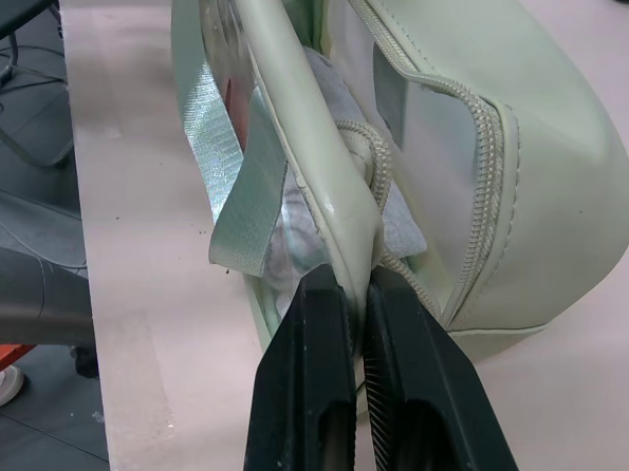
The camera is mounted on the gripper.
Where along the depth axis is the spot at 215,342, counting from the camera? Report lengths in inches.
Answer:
8.3 in.
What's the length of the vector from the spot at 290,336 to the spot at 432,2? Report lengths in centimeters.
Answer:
11.3 cm.
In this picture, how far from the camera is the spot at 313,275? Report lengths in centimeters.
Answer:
8.2 cm.
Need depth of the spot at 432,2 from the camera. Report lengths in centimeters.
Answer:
12.7 cm.
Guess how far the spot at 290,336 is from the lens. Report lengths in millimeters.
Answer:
70 mm.
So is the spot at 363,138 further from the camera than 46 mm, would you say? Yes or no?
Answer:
Yes.
